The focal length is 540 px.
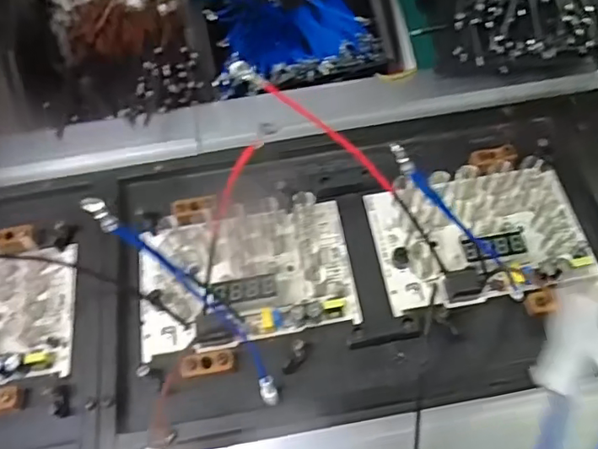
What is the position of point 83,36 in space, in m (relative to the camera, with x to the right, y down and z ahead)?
(-0.198, -0.173, 0.502)

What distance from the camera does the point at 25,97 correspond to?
1.420 ft

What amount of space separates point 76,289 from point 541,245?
308mm

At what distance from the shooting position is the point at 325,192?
37.6 cm

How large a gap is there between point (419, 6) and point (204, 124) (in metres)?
0.203

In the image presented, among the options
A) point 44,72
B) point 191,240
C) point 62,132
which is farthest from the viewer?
point 44,72

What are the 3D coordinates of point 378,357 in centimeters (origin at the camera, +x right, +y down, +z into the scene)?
(4.9, 8.2, 33.0)

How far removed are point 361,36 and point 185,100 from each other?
6.03 inches

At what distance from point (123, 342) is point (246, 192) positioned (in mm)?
125

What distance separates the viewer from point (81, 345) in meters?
0.340

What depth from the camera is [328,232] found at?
36.6 centimetres

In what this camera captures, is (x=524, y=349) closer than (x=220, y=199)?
Yes

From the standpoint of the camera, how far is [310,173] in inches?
15.11

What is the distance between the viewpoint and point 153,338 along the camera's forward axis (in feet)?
1.120

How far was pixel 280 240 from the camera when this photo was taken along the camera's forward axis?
36.1cm

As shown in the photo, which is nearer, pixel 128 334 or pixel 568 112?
pixel 128 334

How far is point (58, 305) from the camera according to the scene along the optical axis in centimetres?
35.5

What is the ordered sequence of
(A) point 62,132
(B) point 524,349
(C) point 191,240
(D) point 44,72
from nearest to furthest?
(B) point 524,349 → (C) point 191,240 → (A) point 62,132 → (D) point 44,72

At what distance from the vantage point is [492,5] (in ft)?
1.167

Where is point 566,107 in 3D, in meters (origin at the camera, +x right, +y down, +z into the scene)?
(0.194, -0.085, 0.386)

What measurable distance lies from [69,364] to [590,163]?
373 millimetres

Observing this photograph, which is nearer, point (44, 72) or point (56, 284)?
point (56, 284)

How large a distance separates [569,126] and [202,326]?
0.963ft
